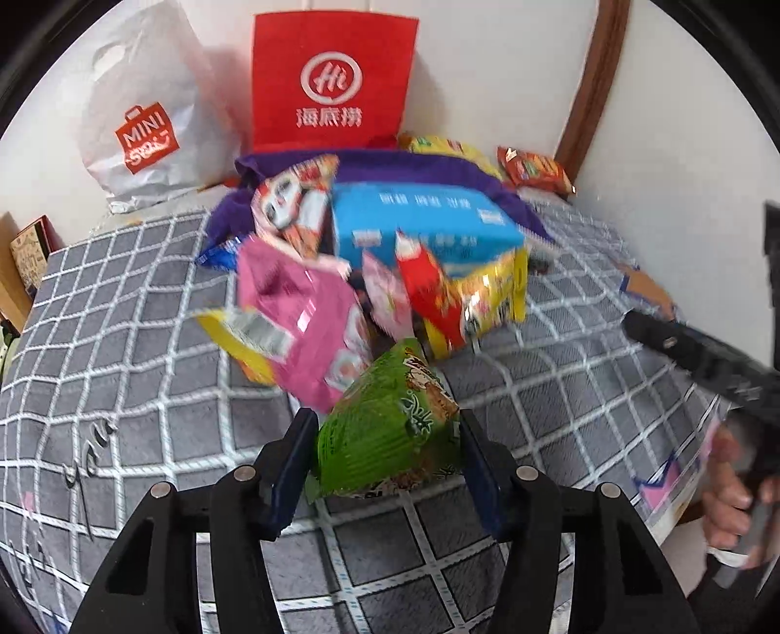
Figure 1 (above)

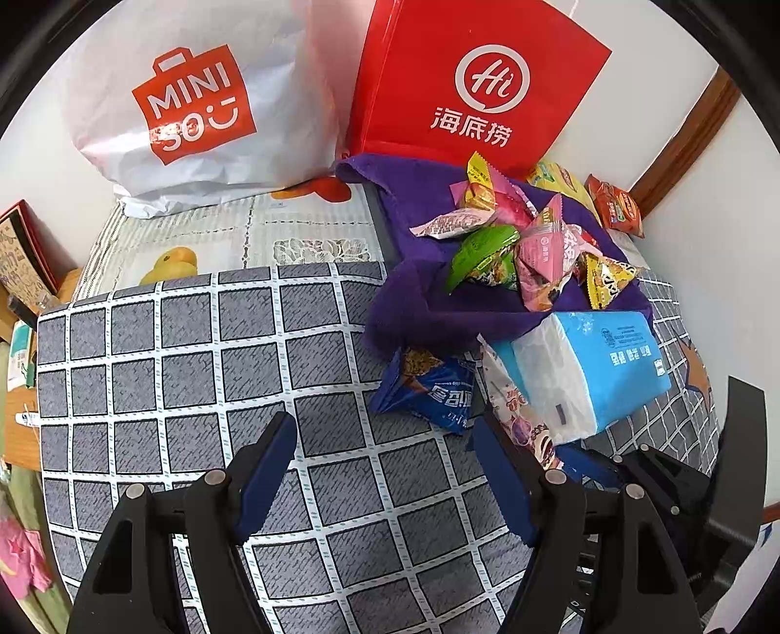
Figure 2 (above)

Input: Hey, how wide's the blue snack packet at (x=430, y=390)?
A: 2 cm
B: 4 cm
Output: B
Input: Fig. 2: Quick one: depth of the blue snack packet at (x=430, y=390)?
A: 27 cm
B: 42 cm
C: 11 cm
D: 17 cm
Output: D
